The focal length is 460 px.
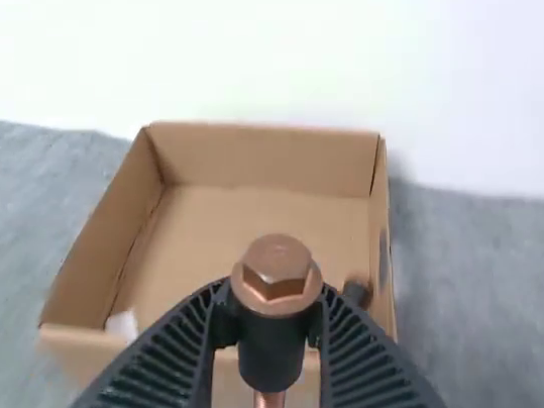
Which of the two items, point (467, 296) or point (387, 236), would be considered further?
point (467, 296)

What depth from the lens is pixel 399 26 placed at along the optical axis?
1.068 feet

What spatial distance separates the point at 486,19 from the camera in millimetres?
307

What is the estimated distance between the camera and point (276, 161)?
1.247 ft

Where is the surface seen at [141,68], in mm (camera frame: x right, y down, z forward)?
(-114, -119, 406)

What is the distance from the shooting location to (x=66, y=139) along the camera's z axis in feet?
1.545

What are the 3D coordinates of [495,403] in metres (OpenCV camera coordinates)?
(0.136, 0.121, 0.275)

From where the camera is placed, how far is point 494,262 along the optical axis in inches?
13.65

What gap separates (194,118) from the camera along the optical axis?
0.431m

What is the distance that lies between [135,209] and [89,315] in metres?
0.088

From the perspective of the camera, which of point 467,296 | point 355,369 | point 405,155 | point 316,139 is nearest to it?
point 355,369

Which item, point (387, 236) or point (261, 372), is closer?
point (261, 372)

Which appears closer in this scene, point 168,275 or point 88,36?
point 168,275

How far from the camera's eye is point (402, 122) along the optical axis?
0.377 metres

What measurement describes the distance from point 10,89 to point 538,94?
47.5 centimetres

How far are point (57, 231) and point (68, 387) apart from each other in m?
0.138

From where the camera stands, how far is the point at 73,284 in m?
0.279

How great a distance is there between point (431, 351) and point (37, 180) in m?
0.365

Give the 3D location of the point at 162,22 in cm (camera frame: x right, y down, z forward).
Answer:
(-8.6, -14.4, 36.9)

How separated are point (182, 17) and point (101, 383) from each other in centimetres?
32.9

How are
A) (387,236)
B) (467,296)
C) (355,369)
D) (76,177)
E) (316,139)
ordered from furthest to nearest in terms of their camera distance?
(76,177), (316,139), (467,296), (387,236), (355,369)

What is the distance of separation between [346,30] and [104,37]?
20.4 centimetres

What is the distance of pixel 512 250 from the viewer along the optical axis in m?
0.353
